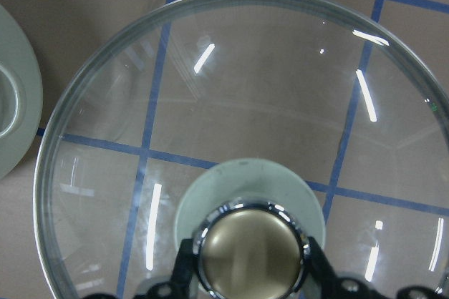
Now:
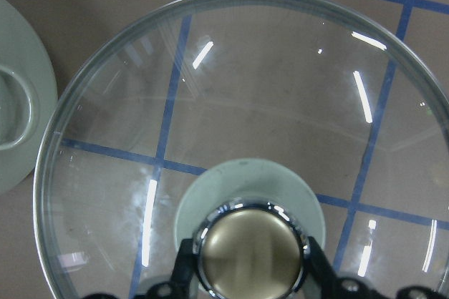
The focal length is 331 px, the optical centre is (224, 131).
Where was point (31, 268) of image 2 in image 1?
[21, 258]
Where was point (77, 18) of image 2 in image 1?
[61, 11]
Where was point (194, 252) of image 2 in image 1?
moved
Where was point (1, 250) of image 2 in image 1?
out of view
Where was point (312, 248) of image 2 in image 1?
on the gripper
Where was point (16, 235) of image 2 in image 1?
[5, 227]
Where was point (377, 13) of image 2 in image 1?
[350, 6]
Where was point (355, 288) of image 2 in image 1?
on the gripper
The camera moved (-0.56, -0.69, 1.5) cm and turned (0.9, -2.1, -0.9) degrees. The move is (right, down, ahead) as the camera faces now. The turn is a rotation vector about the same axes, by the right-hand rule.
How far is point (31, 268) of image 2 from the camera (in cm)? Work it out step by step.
Match in image 1: (21, 258)
Lens distortion: small
With the camera's turn undone = (21, 258) rotated by (-0.9, 2.1, 0.9) degrees = (34, 258)
Parallax in y = 258 - 268 = -10 px
Pixels from centre = 258 - 131 = 127 px
Depth = (focal length · move down - pixels from centre · move ahead) / parallax = (331 · (-0.69) - 127 · 1.5) / (-10) = (-228.39 - 190.5) / (-10) = -418.89 / (-10) = 41.9 cm
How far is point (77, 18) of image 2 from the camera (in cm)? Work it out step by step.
Match in image 1: (61, 11)
Lens distortion: small
With the camera's turn undone = (61, 11) rotated by (-0.9, 2.1, 0.9) degrees = (78, 16)
Parallax in y = 16 - 18 = -2 px, too small to triangulate
Estimated depth ≈ 37.6 cm
